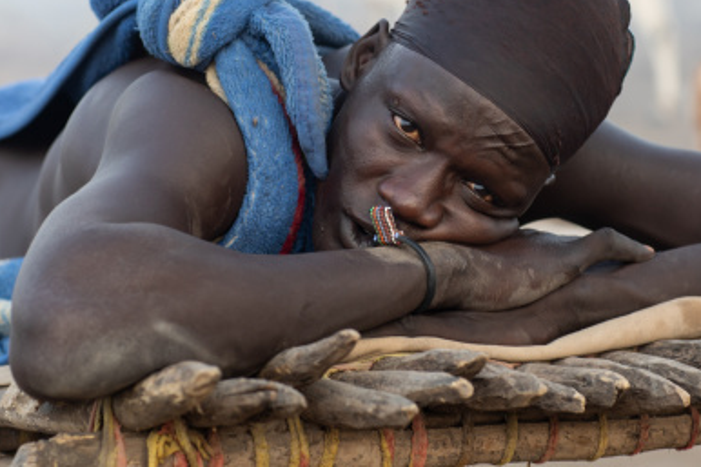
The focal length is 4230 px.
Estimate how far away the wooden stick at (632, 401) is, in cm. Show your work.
Endpoints: (557, 363), (690, 399)
True size: about 7.5 cm
Size in pixels = sqrt((690 - 557)^2 + (399 - 363)^2) = 138 px
Distance = focal length * true size / size in pixels = 4230 * 7.5 / 138 = 229.9 cm
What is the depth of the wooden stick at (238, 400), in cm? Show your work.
Endpoints: (185, 417), (305, 399)
True size: about 6.2 cm
Size in pixels = sqrt((305 - 185)^2 + (417 - 399)^2) = 121 px
Distance = focal length * true size / size in pixels = 4230 * 6.2 / 121 = 216.7 cm
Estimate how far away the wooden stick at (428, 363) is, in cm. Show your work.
Endpoints: (381, 358), (485, 366)
True size: about 5.6 cm
Size in pixels = sqrt((485 - 381)^2 + (366 - 358)^2) = 104 px
Distance = focal length * true size / size in pixels = 4230 * 5.6 / 104 = 227.8 cm
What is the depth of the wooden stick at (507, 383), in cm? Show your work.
Endpoints: (471, 378), (546, 391)
True size: about 4.1 cm
Size in pixels = sqrt((546 - 471)^2 + (391 - 378)^2) = 76 px
Distance = focal length * true size / size in pixels = 4230 * 4.1 / 76 = 228.2 cm
